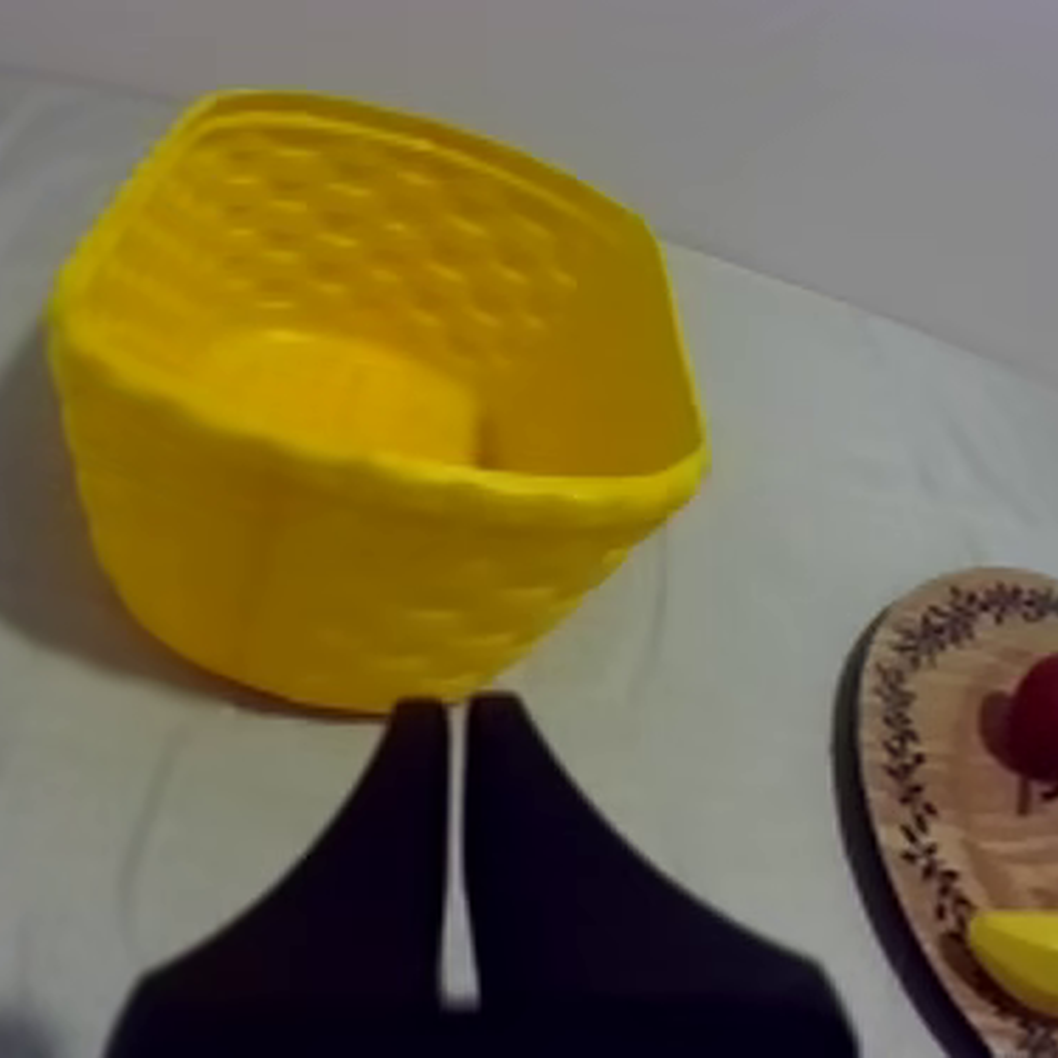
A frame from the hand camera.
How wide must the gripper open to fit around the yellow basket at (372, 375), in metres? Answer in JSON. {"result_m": 0.177}
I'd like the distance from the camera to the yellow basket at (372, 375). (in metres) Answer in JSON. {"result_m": 0.490}
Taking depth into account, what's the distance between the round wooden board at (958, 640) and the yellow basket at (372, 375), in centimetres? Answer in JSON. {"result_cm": 29.8}
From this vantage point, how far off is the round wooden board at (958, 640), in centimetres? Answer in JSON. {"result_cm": 46.4}
